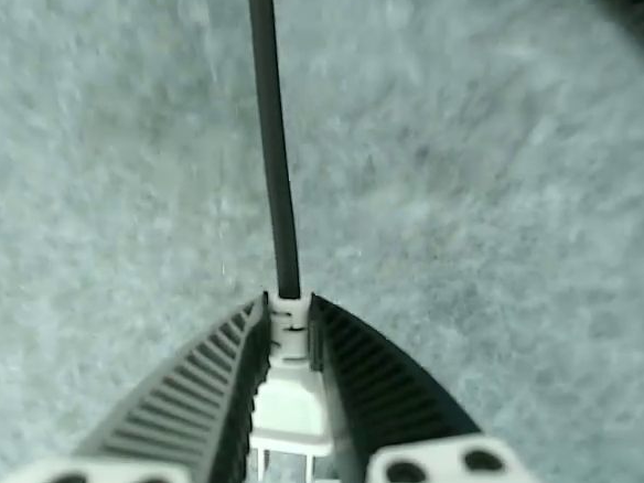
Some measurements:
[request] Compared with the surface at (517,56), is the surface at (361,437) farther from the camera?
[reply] No.
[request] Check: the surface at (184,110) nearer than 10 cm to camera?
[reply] No.
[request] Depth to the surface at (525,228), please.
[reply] About 17.3 cm.
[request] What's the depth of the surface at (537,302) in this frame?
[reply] About 18.0 cm.
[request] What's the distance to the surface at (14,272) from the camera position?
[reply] About 22.4 cm.
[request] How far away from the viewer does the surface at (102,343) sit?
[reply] About 22.6 cm.
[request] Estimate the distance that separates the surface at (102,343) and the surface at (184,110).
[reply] About 11.3 cm.
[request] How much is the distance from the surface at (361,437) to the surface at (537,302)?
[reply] About 12.0 cm.
